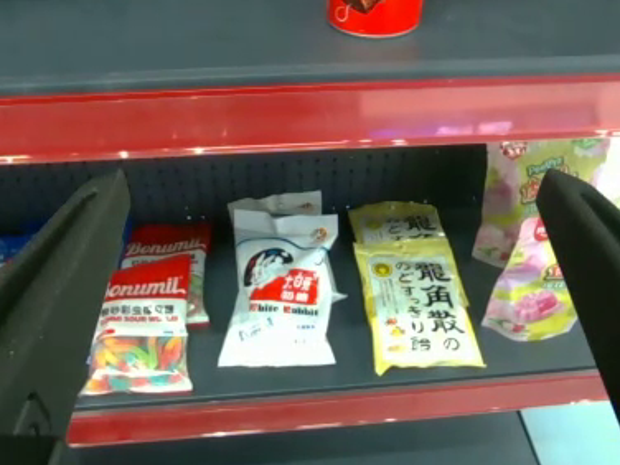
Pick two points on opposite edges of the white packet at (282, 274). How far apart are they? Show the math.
Real size ~ 20.7 cm
Edge pixels: (278, 364), (286, 216)
Size in pixels = sqrt((286 - 278)**2 + (364 - 216)**2) = 148 px
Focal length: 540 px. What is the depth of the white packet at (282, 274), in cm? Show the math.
Depth = focal length * real size / size in pixels = 540 * 20.7 / 148 = 75.5 cm
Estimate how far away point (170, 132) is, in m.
0.334
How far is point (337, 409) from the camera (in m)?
0.675
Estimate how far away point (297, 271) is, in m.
0.718
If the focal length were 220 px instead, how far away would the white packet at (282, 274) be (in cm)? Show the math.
Depth = focal length * real size / size in pixels = 220 * 20.7 / 148 = 30.8 cm
